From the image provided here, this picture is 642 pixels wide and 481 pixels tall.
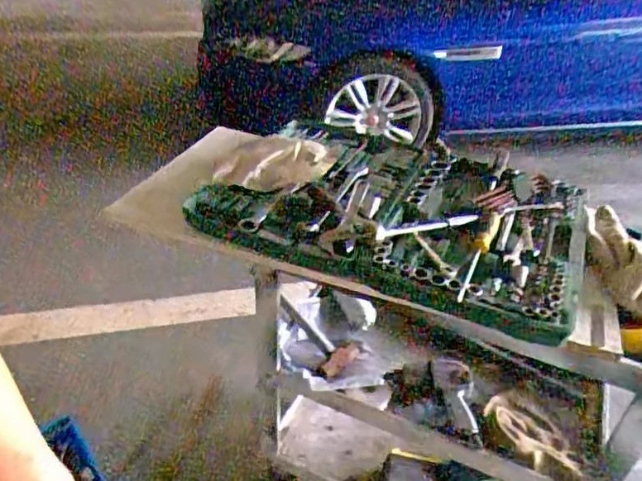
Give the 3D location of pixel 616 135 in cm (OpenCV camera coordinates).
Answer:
(117.3, -41.5, 209.4)

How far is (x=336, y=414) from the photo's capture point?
1428 millimetres

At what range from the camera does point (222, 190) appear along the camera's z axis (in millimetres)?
928

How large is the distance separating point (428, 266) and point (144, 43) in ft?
1.688

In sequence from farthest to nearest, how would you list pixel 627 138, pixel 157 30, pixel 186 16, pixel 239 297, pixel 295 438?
1. pixel 627 138
2. pixel 239 297
3. pixel 295 438
4. pixel 157 30
5. pixel 186 16

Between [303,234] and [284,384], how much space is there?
1.387 ft

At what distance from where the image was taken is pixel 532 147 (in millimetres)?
2250

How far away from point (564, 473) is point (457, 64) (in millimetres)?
1451

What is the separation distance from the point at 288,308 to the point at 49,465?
2.824 feet

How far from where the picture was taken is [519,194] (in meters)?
0.912

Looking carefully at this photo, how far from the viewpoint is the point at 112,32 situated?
74.6 centimetres

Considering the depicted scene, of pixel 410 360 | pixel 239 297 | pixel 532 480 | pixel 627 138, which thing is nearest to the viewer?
pixel 532 480

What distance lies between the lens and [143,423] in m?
1.477

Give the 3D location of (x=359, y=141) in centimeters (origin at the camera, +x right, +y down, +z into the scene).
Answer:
(8.3, -21.4, 115.2)

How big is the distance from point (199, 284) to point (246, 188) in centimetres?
108.5

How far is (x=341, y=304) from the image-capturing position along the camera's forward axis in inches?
48.61

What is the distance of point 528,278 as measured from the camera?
77.7 centimetres

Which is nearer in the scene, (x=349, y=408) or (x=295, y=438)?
(x=349, y=408)

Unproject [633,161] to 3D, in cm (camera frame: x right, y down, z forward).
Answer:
(127.4, -32.2, 215.2)

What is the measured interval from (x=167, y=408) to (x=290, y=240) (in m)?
0.858

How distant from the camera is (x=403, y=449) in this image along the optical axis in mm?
1330

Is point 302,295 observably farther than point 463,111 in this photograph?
No
